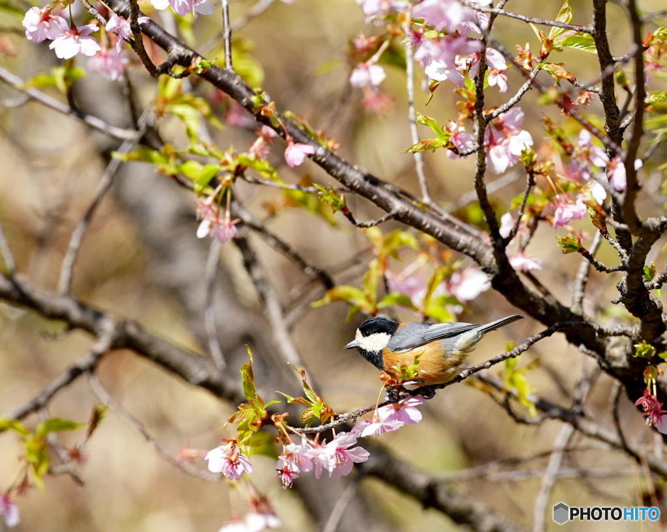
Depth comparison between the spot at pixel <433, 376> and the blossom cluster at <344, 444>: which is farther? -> spot at pixel <433, 376>
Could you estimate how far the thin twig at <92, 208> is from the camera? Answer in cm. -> 68.6
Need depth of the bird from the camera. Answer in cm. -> 55.7
